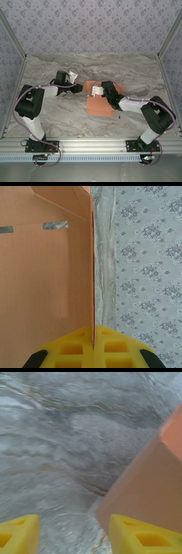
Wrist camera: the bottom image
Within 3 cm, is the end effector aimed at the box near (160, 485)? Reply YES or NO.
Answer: NO
